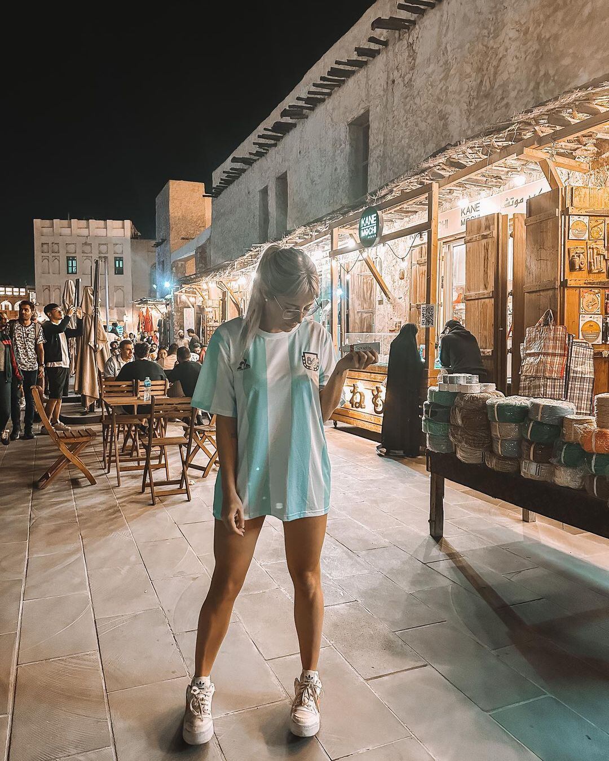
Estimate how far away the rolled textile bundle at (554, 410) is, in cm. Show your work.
Endpoints: (529, 408), (575, 413)
Actual size ≈ 26.5 cm
Size in pixels = √((575 - 529)² + (413 - 408)²) = 46 px
Focal length ≈ 560 px
Distance = focal length · actual size / size in pixels = 560 · 26.5 / 46 = 322.6 cm
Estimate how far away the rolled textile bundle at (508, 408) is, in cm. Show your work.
Endpoints: (486, 408), (529, 408)
Actual size ≈ 26.5 cm
Size in pixels = 529 - 486 = 43 px
Distance = focal length · actual size / size in pixels = 560 · 26.5 / 43 = 345.1 cm
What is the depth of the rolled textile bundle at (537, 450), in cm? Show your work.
Endpoints: (521, 449), (553, 455)
Actual size ≈ 18.7 cm
Size in pixels = √((553 - 521)² + (455 - 449)²) = 33 px
Distance = focal length · actual size / size in pixels = 560 · 18.7 / 33 = 317.3 cm
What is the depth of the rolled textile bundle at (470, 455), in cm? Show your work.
Endpoints: (455, 452), (484, 458)
Actual size ≈ 19.9 cm
Size in pixels = √((484 - 455)² + (458 - 452)²) = 30 px
Distance = focal length · actual size / size in pixels = 560 · 19.9 / 30 = 371.5 cm
